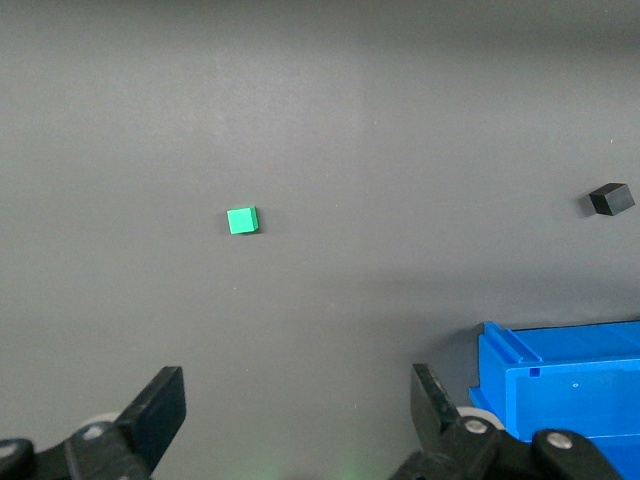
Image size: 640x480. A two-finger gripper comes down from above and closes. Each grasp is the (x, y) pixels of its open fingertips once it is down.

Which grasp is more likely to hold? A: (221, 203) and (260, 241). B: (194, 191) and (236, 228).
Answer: A

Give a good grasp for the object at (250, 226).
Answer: [[227, 221], [263, 216]]

